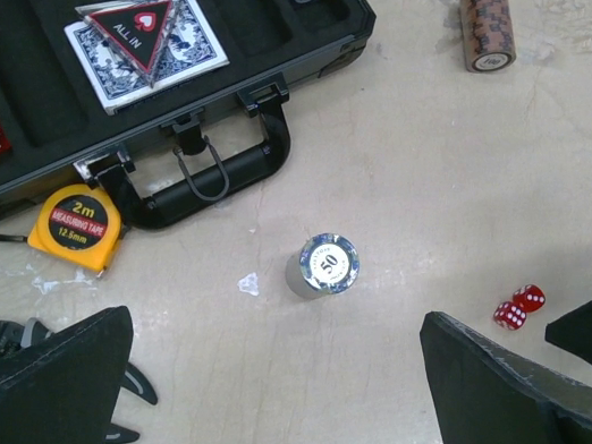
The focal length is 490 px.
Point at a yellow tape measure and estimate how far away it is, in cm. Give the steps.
Position in the image: (76, 228)
Opposite edges: (42, 209), (119, 238)
Span in the image = √((119 − 42)² + (238 − 209)²) = 82 px
True span ≈ 5.7 cm
Distance from the camera = focal length × true span ÷ span in the image = 490 × 5.7 ÷ 82 = 34.1 cm
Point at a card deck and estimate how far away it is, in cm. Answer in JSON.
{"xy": [193, 49], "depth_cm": 33.6}
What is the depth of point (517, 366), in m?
0.098
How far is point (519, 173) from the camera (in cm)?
42.8
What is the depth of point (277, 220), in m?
0.387
